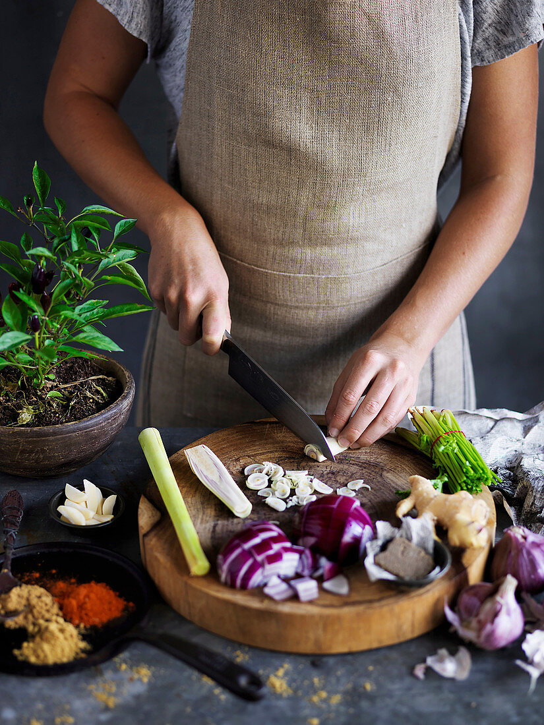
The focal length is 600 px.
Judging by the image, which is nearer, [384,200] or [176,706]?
[176,706]

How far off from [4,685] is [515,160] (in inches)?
51.9

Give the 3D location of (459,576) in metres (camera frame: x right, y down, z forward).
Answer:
(0.25, 0.28, 0.78)

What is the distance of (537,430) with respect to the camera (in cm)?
117

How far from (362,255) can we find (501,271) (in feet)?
3.49

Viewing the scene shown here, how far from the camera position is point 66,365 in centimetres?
109

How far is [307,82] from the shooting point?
3.66ft

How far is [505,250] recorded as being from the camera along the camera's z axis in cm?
132

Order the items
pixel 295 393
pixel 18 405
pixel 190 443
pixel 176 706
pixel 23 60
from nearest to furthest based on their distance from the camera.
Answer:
1. pixel 176 706
2. pixel 18 405
3. pixel 190 443
4. pixel 295 393
5. pixel 23 60

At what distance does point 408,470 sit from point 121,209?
0.82m

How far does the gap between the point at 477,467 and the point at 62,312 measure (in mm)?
691

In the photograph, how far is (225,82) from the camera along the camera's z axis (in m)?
1.16

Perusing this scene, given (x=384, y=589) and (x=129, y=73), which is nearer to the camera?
(x=384, y=589)

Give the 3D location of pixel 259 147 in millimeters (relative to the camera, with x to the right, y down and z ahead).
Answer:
(-25, -424, 1179)

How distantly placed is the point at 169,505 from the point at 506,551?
0.48 m

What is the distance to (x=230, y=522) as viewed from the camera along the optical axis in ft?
2.95

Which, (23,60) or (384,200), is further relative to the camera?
(23,60)

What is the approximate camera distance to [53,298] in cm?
91

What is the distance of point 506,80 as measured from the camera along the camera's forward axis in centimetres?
124

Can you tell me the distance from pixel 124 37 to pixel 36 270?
0.71 meters

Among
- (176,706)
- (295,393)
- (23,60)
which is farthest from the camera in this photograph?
(23,60)

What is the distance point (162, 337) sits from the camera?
1.53m

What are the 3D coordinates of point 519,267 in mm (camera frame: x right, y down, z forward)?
(883, -338, 2131)
